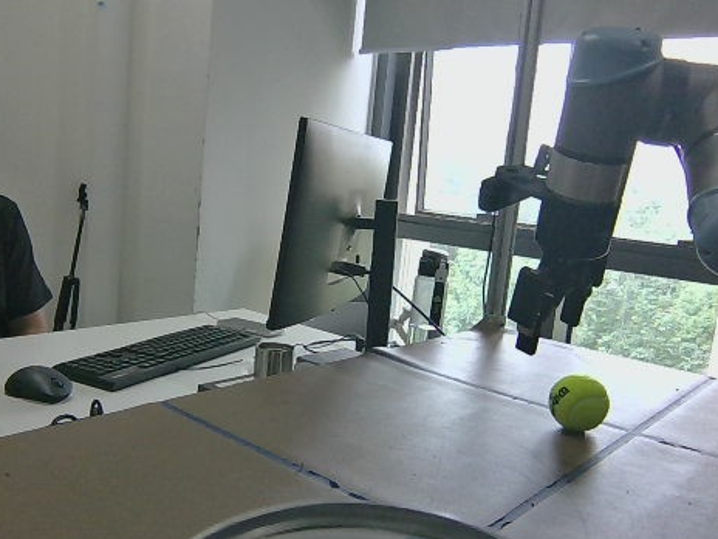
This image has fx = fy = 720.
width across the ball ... 0.066 metres
